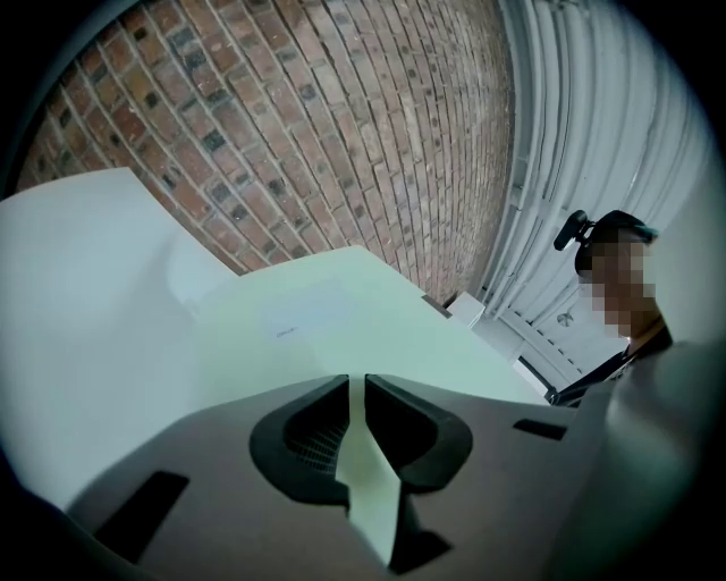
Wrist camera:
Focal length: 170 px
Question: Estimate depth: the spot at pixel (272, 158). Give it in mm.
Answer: approx. 314 mm

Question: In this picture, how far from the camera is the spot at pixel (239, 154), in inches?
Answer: approx. 10.6 in

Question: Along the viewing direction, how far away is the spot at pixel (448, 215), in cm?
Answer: approx. 81.0 cm

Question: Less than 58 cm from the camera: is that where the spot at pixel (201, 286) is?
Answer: yes

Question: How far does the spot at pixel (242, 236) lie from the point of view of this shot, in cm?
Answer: approx. 37.9 cm

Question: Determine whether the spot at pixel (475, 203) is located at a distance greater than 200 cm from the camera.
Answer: no

